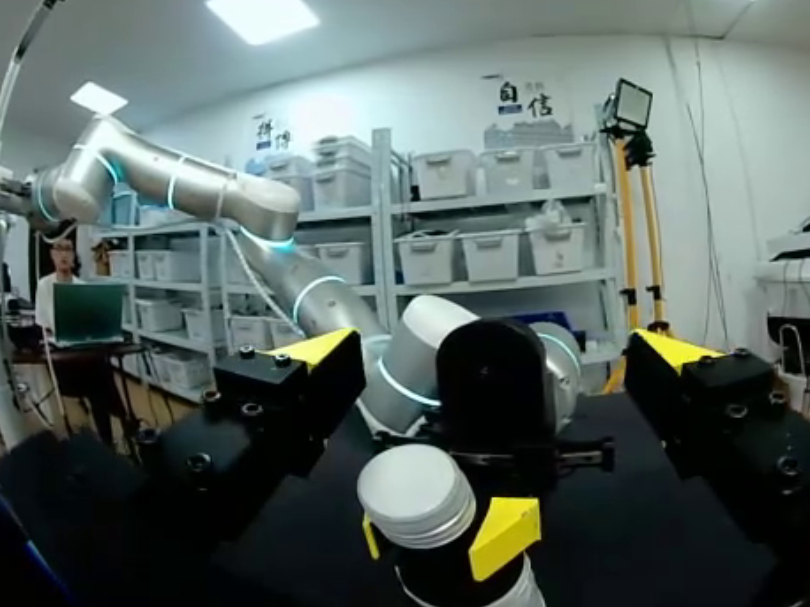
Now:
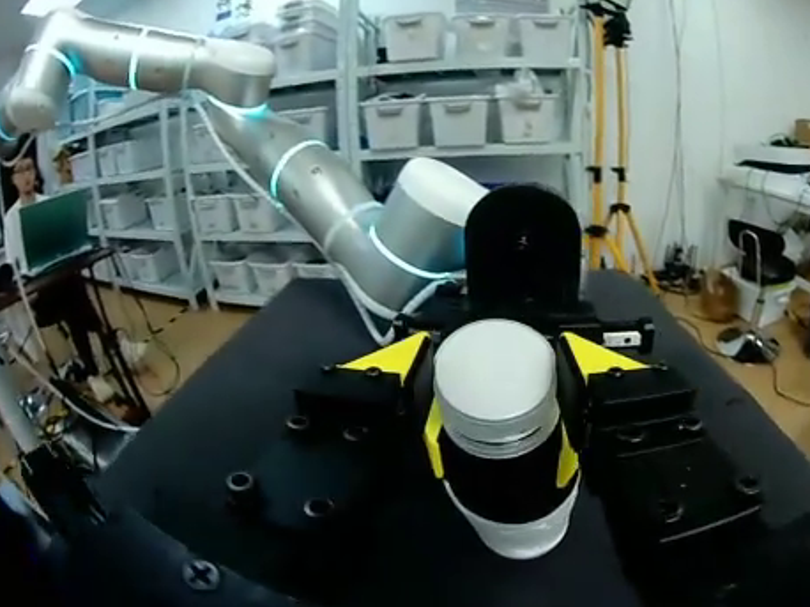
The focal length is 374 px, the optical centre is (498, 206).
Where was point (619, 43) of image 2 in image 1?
[643, 162]
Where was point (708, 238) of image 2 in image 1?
[752, 339]
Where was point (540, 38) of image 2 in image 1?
[565, 167]
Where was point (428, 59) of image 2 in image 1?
[459, 196]
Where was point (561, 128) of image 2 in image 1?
[593, 255]
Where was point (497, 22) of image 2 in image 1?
[523, 155]
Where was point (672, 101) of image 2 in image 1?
[702, 211]
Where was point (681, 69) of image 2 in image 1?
[707, 177]
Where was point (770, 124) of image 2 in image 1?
[800, 210]
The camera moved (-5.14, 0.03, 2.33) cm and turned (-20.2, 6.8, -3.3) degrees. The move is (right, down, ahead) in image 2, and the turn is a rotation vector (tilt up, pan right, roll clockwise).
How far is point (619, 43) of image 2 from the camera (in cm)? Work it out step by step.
Match in image 1: (643, 162)
Lens distortion: too large to triangulate
Estimated depth: about 177.1 cm
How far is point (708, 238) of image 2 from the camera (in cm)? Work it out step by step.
Match in image 1: (752, 339)
Lens distortion: too large to triangulate
Estimated depth: about 245.4 cm
